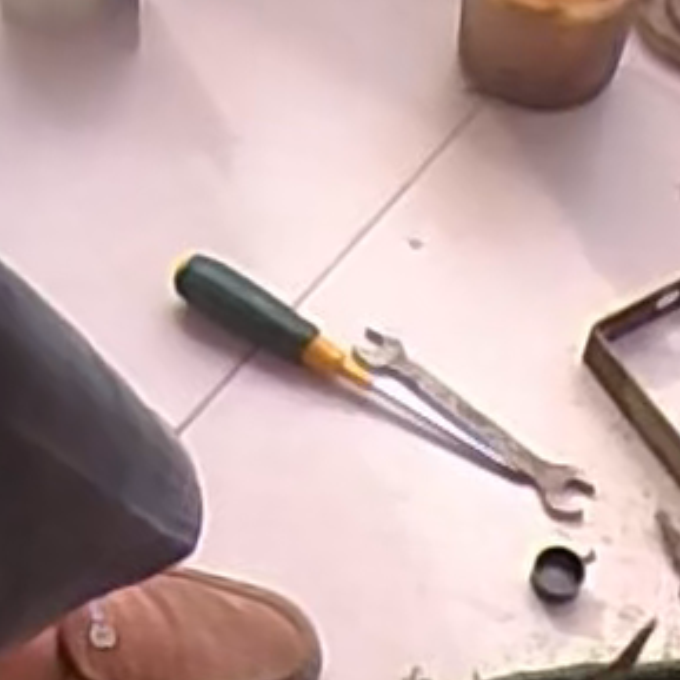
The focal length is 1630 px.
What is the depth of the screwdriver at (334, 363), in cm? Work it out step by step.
Edges: (184, 259), (514, 479)
True size across the view ≈ 23.3 cm
Size in the image = √((514 − 184)² + (479 − 259)²) = 397 px
Depth = focal length × true size / size in the image = 1630 × 23.3 / 397 = 95.7 cm
